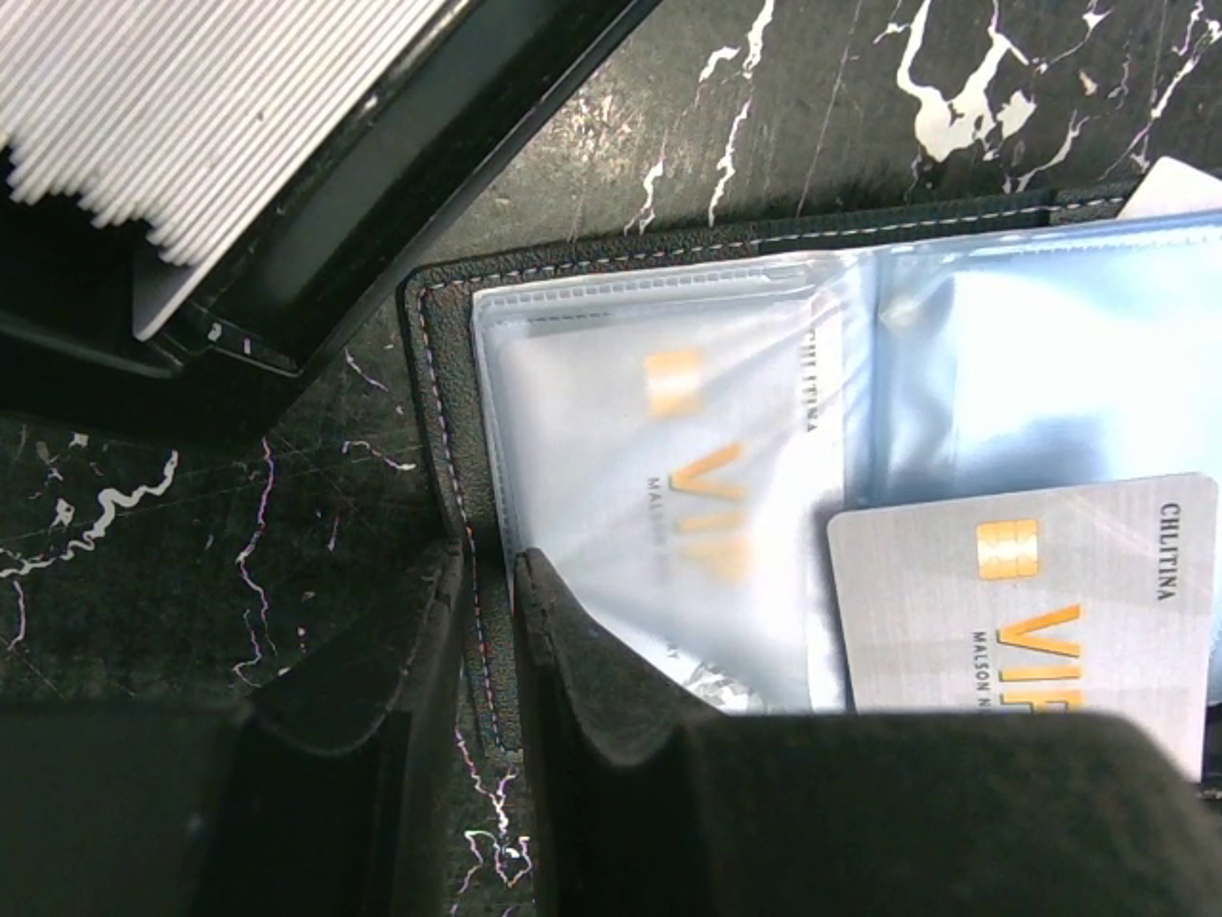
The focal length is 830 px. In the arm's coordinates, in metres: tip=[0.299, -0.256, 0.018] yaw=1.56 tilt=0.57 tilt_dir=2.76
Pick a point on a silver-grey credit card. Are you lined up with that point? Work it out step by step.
Silver-grey credit card: at (1020, 602)
Where the gripper would land: (478, 553)
Error right in the picture ≈ 0.088 m
Error up in the picture ≈ -0.003 m
Picture right, in the arm's axes = (cos(yaw), sin(yaw)) = (cos(1.56), sin(1.56)) = (0.011, 1.000)
Picture up, in the arm's axes = (-sin(yaw), cos(yaw)) = (-1.000, 0.011)
Move = error right · picture right + error up · picture up = 0.088 · (0.011, 1.000) + (-0.003) · (-1.000, 0.011) = (0.004, 0.088) m
New position = tip + move = (0.299, -0.256) + (0.004, 0.088) = (0.303, -0.168) m
Distance to move = √(0.004² + 0.088²) = 0.088 m
Lined up (within 0.02 m)? 0.088 ≥ 0.02, so no
